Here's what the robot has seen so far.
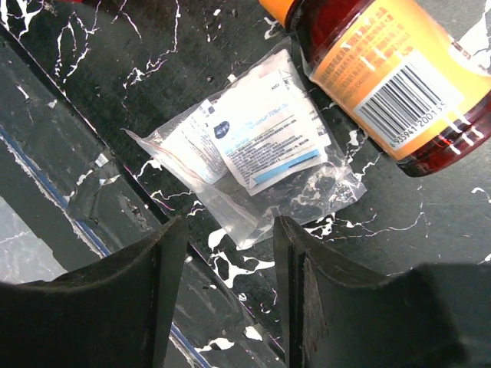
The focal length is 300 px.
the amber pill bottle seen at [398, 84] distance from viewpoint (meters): 0.101
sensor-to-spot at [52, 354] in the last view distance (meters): 0.046
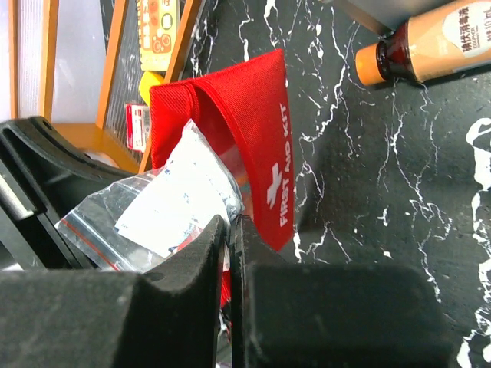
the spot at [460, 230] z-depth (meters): 0.233
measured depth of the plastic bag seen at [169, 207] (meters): 0.159
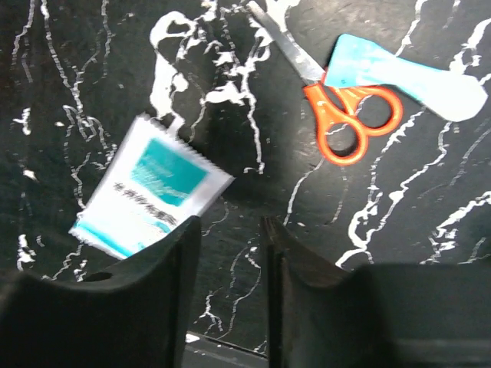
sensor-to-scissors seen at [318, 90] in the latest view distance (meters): 0.145
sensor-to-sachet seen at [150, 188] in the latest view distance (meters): 0.181
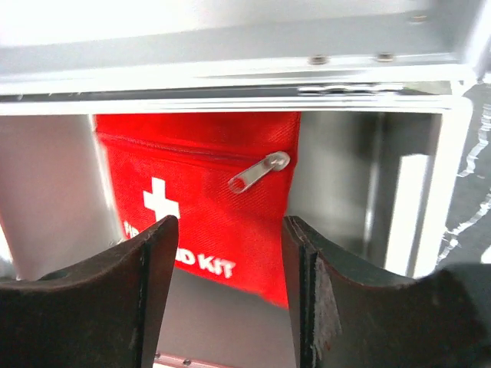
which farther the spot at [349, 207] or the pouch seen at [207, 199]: spot at [349, 207]
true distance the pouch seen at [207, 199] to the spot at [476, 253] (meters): 0.205
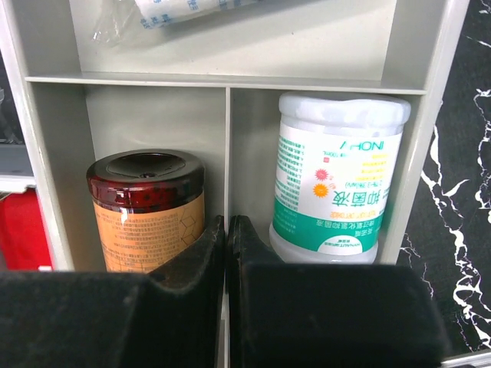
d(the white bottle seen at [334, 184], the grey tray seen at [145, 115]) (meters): 0.087
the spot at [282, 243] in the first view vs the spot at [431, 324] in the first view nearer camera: spot at [431, 324] in the first view
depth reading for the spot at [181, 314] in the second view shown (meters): 0.050
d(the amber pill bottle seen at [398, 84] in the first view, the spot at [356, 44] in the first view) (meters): 0.020
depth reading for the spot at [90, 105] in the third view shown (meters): 0.159
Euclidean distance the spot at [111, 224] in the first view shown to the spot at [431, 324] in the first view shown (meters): 0.234
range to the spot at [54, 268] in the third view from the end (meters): 0.220
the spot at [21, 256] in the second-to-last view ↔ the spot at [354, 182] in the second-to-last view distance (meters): 0.243
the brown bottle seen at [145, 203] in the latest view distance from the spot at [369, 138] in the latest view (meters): 0.084
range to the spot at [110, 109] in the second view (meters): 0.563
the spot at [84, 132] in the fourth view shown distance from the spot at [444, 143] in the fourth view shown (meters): 0.250
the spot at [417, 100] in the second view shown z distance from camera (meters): 0.237
